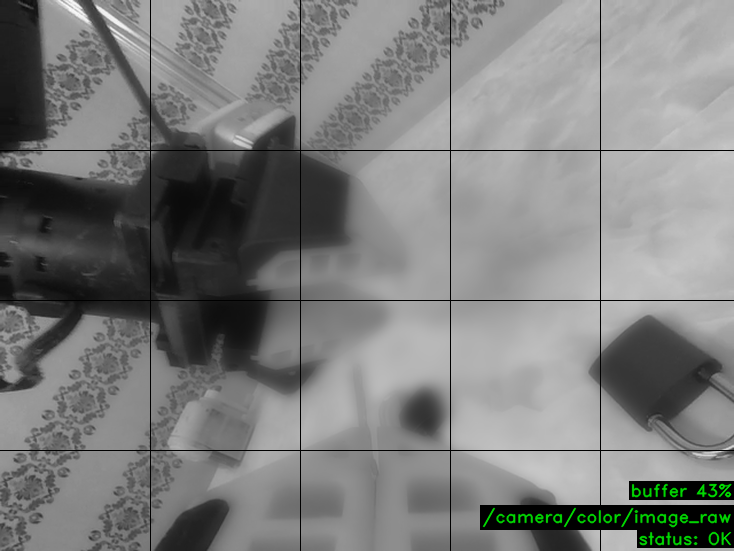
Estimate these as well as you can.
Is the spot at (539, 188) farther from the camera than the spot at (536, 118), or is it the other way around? It's the spot at (536, 118).
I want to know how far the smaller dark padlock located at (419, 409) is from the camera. That's 29.7 cm.
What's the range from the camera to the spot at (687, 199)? 22.2 cm or so.
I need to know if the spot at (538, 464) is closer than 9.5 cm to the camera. no
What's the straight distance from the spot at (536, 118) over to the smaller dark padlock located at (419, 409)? My estimate is 26.9 cm.
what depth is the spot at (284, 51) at Looks like 69.1 cm.
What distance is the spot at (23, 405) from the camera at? Roughly 60.2 cm from the viewpoint.
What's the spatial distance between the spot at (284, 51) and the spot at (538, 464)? roughly 68.1 cm
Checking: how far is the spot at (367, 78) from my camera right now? Close to 68.0 cm.
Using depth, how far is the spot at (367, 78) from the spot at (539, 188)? Around 43.8 cm.
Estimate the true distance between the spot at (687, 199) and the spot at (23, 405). Looks like 76.0 cm.
